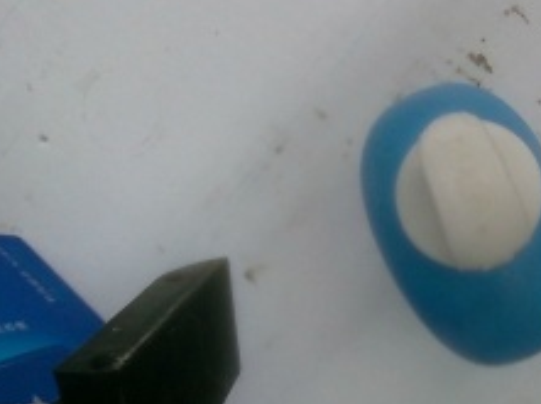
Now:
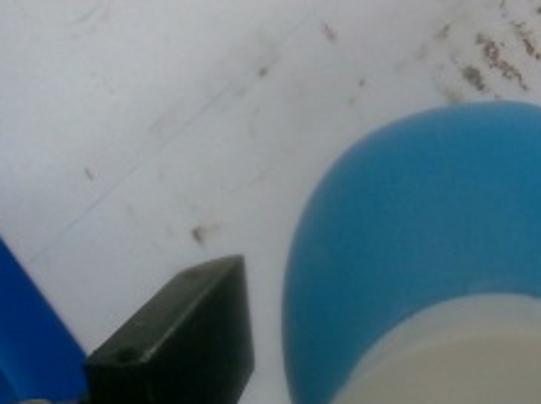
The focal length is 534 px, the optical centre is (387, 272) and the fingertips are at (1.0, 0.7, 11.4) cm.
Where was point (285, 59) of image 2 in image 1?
[293, 138]
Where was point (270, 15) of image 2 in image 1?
[277, 112]
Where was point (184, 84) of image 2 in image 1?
[223, 170]
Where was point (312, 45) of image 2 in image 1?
[310, 125]
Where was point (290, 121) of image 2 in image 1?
[303, 179]
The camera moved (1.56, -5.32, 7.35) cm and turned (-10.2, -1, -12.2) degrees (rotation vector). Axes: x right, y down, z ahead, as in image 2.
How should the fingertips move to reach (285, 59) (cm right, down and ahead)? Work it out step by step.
In image 1: (293, 138)
Lens distortion: small
Corrected for the turn = (293, 138) rotated by (10.2, 1, 12.2) degrees = (339, 15)
Parallax in x = 339 - 285 = 54 px
Pixels from centre = 339 - 387 = -48 px
Depth = (focal length × move right - pixels from centre × move ahead) / parallax = (534 × 1.56 - (-48) × 7.35) / 54 = (833.04 - (-352.8)) / 54 = 1185.84 / 54 = 22.0 cm
Right of the camera = (x - centre x) × depth / focal length = (285 - 387) × 22.0 / 534 = -4.2 cm
Down from the camera = (y - centre y) × depth / focal length = (59 - 272) × 22.0 / 534 = -8.8 cm
From the fingertips = (right, down, depth) - fingertips = (-4.2, -8.8, 22.0) - (1.0, 0.7, 11.4) = (-5.2, -9.5, 10.6) cm
Between the fingers? no
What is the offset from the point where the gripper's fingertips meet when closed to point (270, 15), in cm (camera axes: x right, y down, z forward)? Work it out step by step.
In image 1: (277, 112)
Lens distortion: small
Corrected for the turn = (277, 112) rotated by (10.2, 1, 12.2) degrees = (328, -18)
Parallax in x = 328 - 270 = 58 px
Pixels from centre = 328 - 387 = -59 px
Depth = (focal length × move right - pixels from centre × move ahead) / parallax = (534 × 1.56 - (-59) × 7.35) / 58 = (833.04 - (-433.65)) / 58 = 1266.69 / 58 = 21.8 cm
Right of the camera = (x - centre x) × depth / focal length = (270 - 387) × 21.8 / 534 = -4.8 cm
Down from the camera = (y - centre y) × depth / focal length = (15 - 272) × 21.8 / 534 = -10.5 cm
From the fingertips = (right, down, depth) - fingertips = (-4.8, -10.5, 21.8) - (1.0, 0.7, 11.4) = (-5.8, -11.2, 10.4) cm
Between the fingers? no
